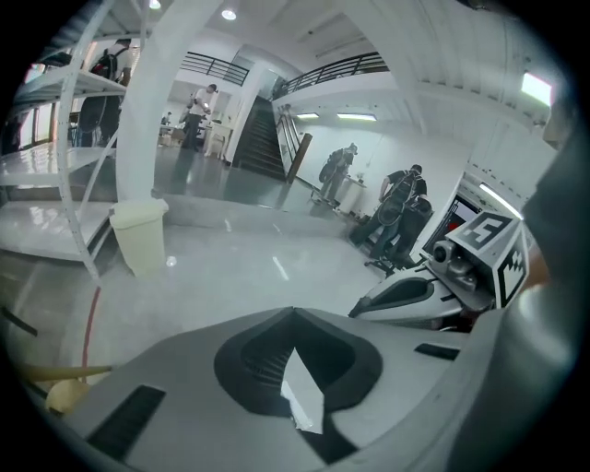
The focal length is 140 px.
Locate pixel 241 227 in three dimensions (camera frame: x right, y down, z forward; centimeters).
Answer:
(-59.8, -8.1, 142.0)

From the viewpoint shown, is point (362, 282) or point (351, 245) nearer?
point (362, 282)

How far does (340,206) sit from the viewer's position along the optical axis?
3279 mm

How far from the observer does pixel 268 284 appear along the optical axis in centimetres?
100.5

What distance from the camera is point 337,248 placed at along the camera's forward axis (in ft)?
6.867

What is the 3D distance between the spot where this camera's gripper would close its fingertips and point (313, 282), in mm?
1194

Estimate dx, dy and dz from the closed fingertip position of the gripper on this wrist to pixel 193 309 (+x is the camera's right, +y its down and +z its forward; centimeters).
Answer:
(-58.5, 36.2, 50.1)

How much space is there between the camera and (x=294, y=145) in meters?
3.456

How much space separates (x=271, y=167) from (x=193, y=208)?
2.761 m

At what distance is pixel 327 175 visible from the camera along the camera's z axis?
9.497 ft

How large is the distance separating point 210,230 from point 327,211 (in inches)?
79.36

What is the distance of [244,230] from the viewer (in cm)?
145.3

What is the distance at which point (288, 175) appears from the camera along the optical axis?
342.5 centimetres

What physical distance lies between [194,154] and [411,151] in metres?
4.782

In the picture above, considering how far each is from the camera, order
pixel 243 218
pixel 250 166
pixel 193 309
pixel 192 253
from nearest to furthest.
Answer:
pixel 193 309
pixel 192 253
pixel 243 218
pixel 250 166

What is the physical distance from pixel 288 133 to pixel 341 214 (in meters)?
3.100

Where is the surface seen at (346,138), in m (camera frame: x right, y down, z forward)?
(1.512, -2.968, 3.652)

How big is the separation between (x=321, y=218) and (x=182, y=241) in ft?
5.543

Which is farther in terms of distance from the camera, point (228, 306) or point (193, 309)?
point (228, 306)

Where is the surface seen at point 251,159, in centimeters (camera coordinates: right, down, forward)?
(-109.0, -180.5, 297.4)

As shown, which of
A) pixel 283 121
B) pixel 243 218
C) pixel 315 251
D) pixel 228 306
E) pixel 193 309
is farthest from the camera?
pixel 283 121

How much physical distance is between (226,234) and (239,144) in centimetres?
220.5

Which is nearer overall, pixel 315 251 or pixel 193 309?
pixel 193 309

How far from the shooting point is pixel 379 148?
289.6 centimetres

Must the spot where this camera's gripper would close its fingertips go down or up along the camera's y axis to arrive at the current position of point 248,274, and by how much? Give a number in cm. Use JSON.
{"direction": "down", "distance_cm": 24.9}

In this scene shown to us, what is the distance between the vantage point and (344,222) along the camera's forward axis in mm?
2396

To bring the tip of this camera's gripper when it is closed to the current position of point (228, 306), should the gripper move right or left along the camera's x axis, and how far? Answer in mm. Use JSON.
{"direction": "left", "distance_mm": 420}
